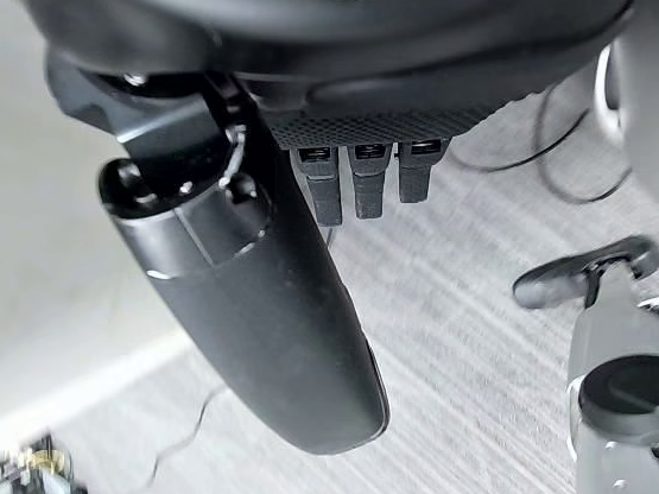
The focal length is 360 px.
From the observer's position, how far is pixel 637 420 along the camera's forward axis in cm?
26.3

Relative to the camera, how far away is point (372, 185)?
151 millimetres

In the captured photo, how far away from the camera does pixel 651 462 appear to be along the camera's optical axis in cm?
24.5

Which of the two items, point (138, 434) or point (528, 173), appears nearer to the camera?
point (528, 173)

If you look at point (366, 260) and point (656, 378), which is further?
point (366, 260)

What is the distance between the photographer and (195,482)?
3.698 ft

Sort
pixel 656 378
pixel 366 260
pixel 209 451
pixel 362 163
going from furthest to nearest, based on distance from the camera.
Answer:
pixel 209 451 → pixel 366 260 → pixel 656 378 → pixel 362 163

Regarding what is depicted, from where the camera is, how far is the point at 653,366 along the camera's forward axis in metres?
0.298

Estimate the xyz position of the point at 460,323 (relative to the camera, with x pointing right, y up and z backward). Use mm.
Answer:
(245, -144, -660)

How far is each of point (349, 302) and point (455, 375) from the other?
2.247 feet

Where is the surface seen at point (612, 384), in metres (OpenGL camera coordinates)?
(0.247, -0.120, -0.302)

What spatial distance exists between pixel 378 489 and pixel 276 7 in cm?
97.7

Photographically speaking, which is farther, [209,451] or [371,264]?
[209,451]

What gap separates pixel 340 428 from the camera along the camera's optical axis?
8.5 cm

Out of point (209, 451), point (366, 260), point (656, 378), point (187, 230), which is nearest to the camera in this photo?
point (187, 230)

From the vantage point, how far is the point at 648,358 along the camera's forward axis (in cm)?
31.0

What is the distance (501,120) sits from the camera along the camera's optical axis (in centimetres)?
58.1

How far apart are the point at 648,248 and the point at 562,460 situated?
39.6 centimetres

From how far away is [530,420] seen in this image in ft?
2.067

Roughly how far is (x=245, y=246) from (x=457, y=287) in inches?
25.45

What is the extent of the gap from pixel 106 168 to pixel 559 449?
806 mm

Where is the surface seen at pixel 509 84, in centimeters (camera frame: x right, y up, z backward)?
(3.0, 2.7, -6.2)

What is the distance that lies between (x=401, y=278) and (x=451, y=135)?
0.627m
